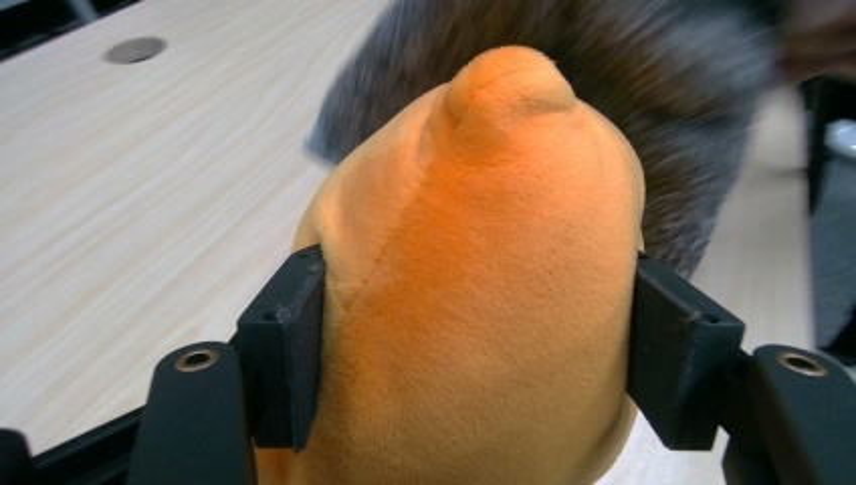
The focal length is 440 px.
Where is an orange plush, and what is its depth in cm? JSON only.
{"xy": [473, 217], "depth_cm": 7.6}
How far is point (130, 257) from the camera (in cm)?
23.4
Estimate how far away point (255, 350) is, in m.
0.068
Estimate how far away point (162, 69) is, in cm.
36.1
